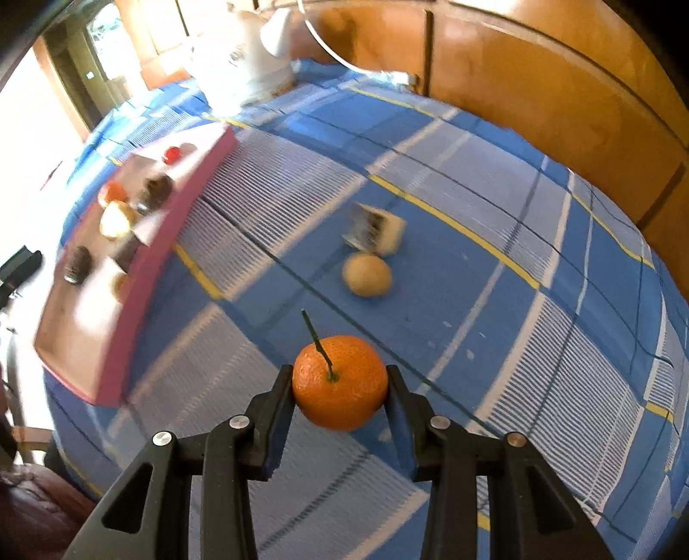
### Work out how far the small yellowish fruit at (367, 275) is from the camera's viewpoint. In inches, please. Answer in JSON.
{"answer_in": 6}

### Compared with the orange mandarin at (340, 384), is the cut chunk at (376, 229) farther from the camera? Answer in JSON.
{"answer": true}

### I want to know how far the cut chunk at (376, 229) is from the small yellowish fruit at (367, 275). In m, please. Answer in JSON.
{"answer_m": 0.03}

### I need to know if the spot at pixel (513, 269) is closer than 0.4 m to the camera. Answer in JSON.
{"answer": true}

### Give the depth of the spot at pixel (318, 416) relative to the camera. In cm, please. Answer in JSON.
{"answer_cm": 10}

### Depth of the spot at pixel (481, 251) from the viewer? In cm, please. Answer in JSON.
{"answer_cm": 17}

